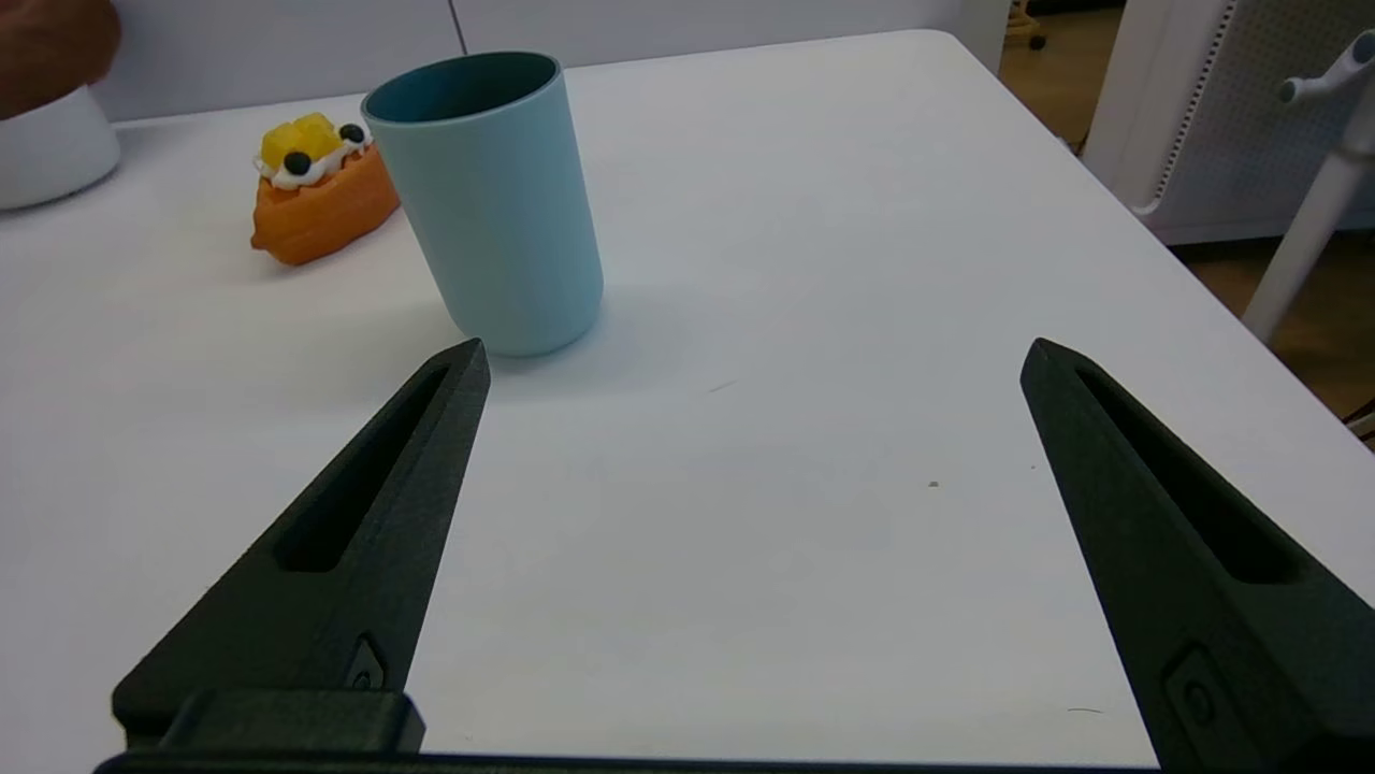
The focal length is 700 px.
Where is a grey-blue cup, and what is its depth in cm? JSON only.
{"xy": [488, 199], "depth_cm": 28.9}
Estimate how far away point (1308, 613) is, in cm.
7.6
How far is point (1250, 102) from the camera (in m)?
1.251
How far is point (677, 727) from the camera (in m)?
0.216
